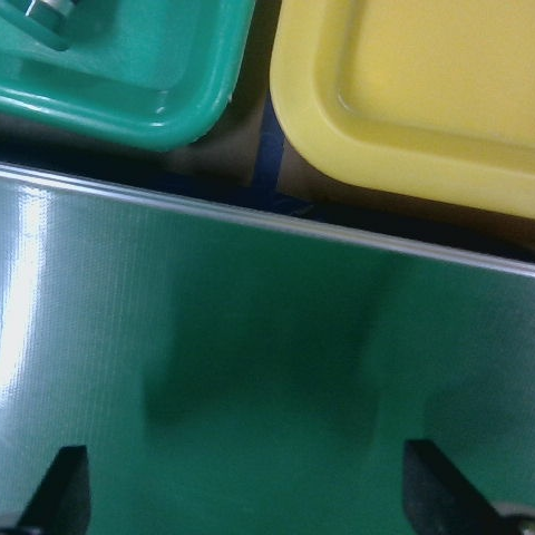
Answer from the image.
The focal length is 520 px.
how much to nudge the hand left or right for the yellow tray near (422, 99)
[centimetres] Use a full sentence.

In the left-right direction, the yellow tray near (422, 99) is displaced from the claw by 6.9 cm right.

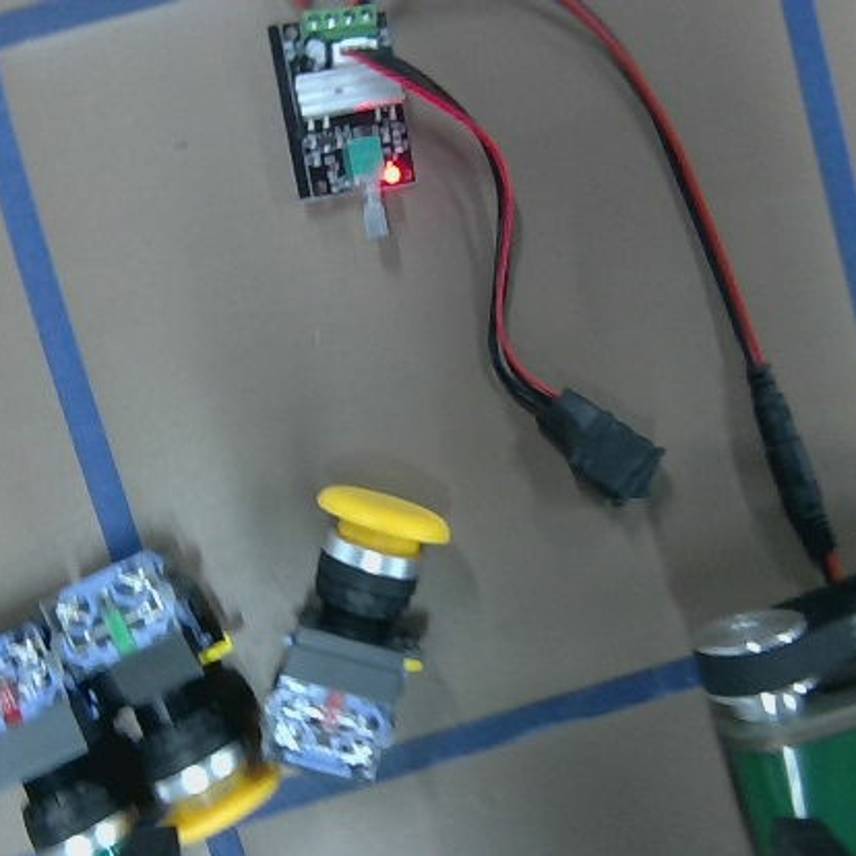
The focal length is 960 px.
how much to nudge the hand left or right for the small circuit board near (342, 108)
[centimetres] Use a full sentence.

In the left-right direction, the small circuit board near (342, 108) is displaced from the claw by 2.8 cm left.

